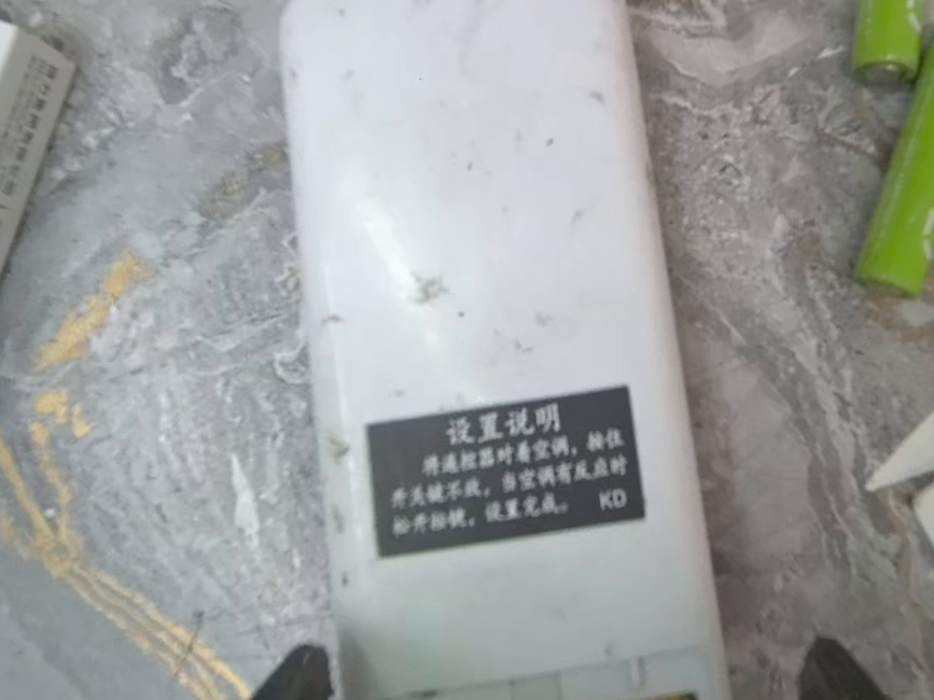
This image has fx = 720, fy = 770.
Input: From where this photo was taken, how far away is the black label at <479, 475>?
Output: Approximately 10.2 centimeters.
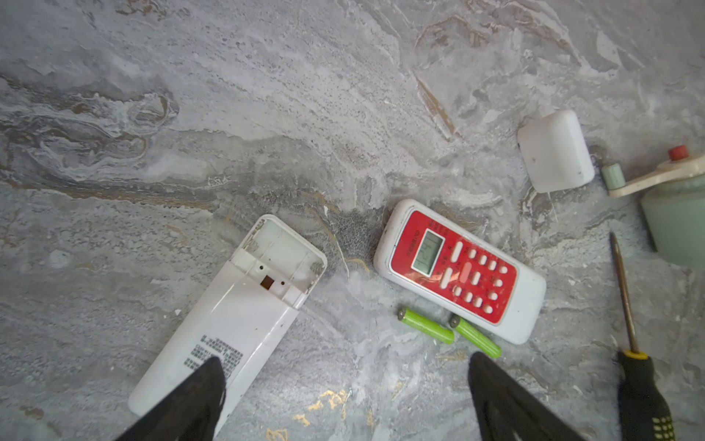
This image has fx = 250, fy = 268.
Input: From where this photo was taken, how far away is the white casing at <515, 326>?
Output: Approximately 18.3 centimeters.
